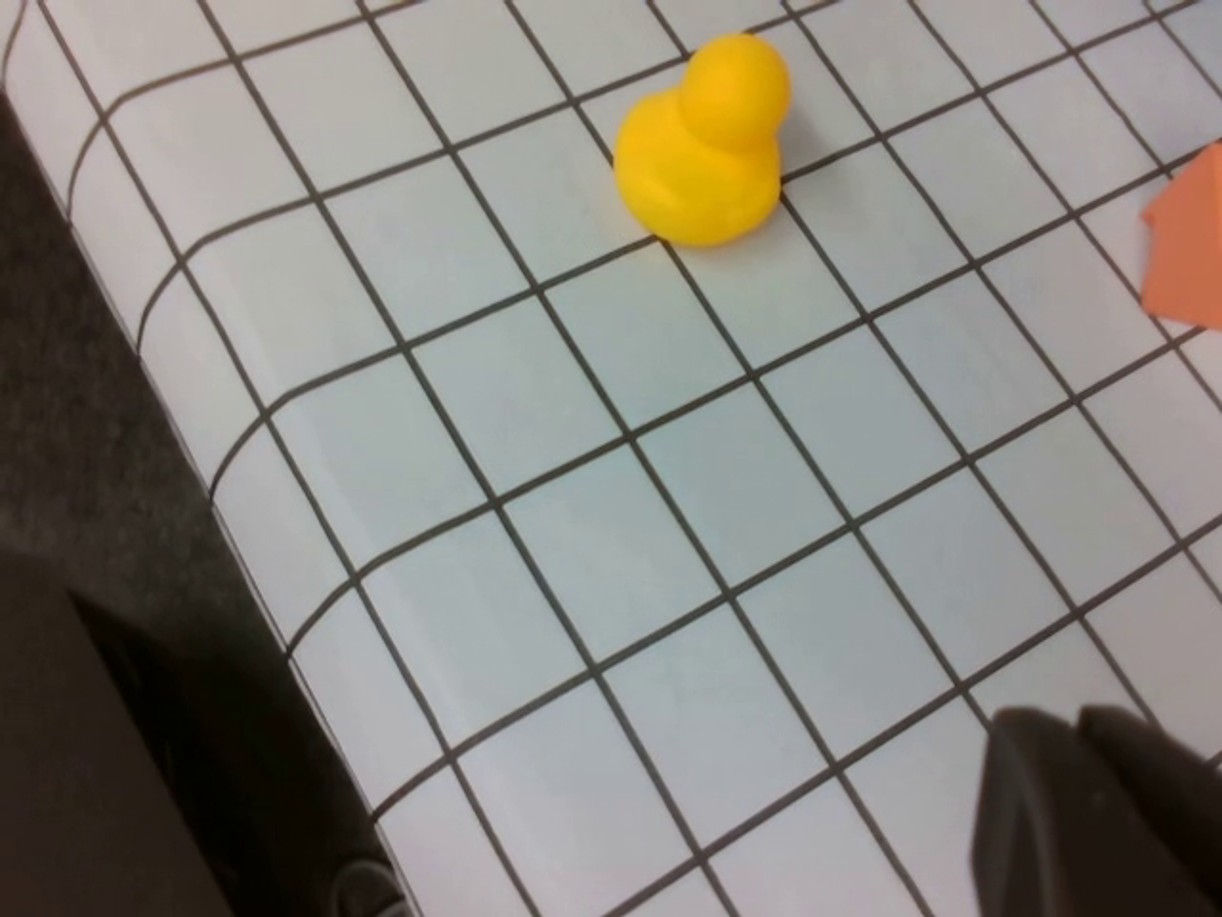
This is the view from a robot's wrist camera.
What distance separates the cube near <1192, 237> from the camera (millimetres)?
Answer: 308 millimetres.
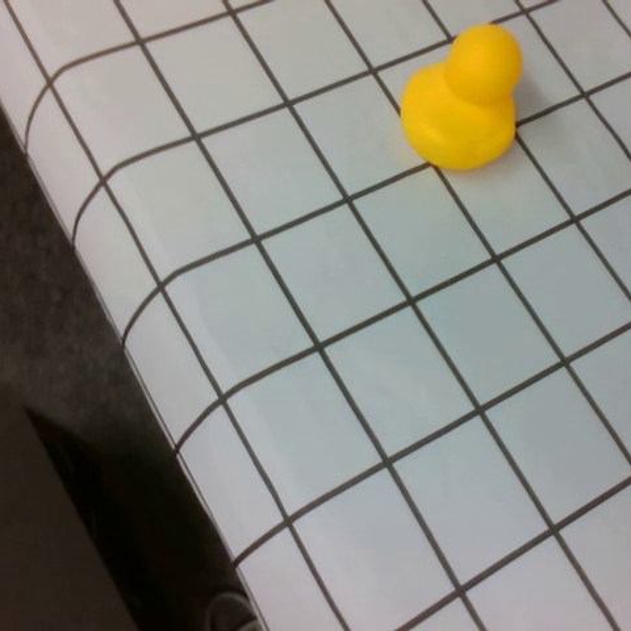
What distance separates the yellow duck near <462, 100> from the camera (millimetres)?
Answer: 306 millimetres.
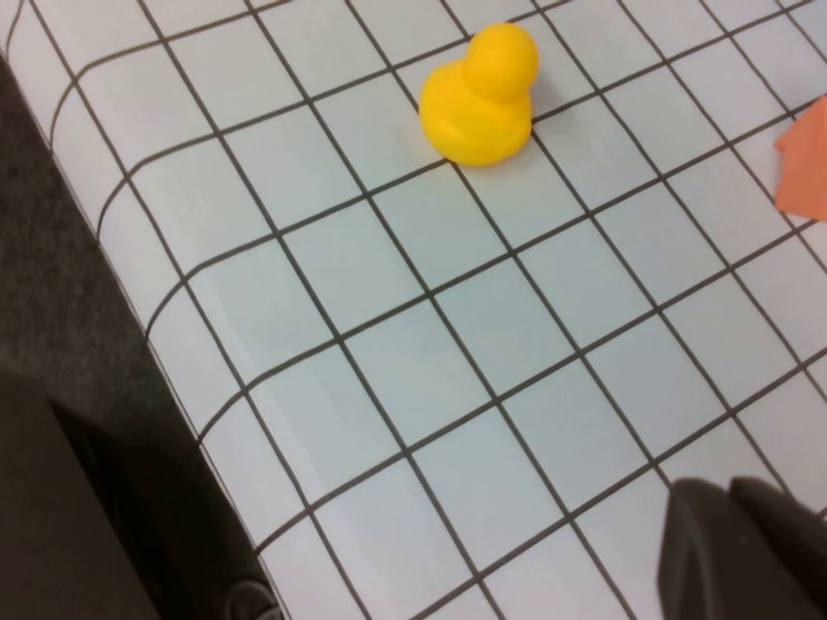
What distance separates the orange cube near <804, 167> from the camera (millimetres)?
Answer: 311 millimetres.
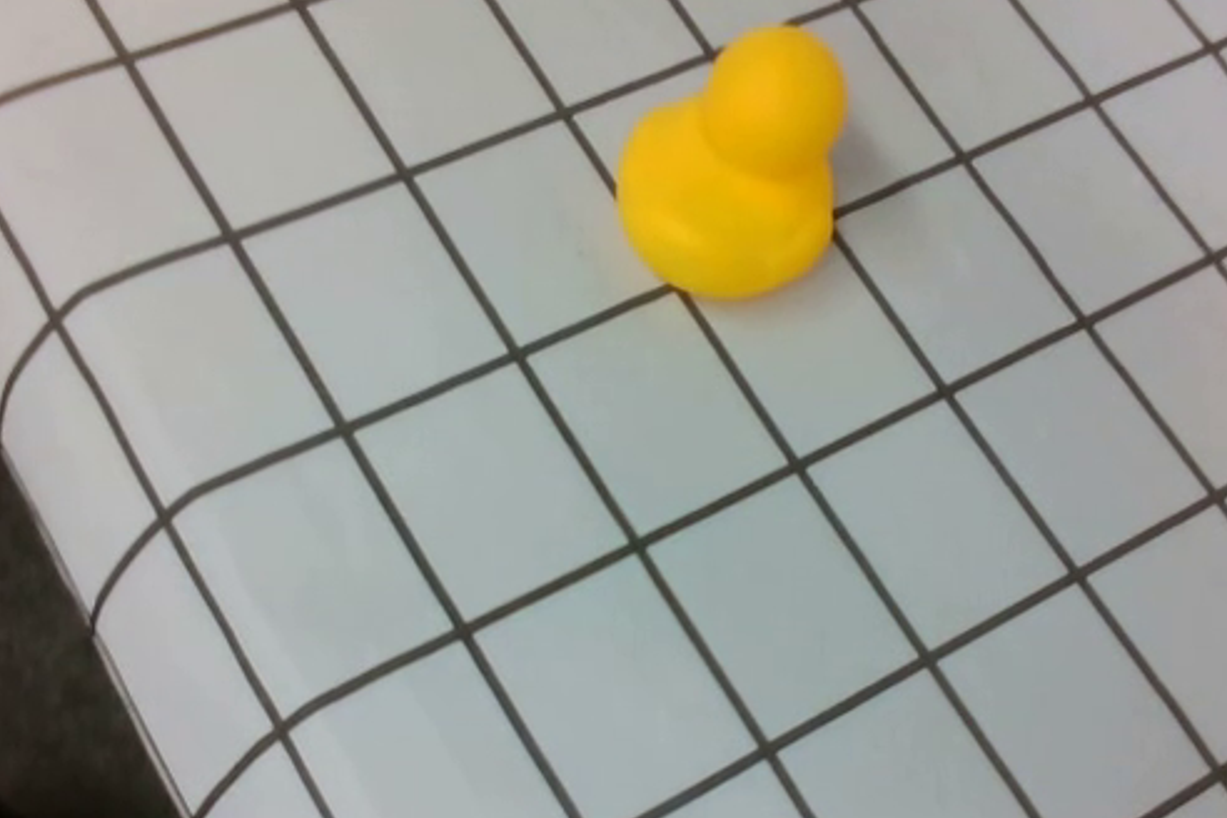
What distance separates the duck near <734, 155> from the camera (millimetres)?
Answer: 304 millimetres.
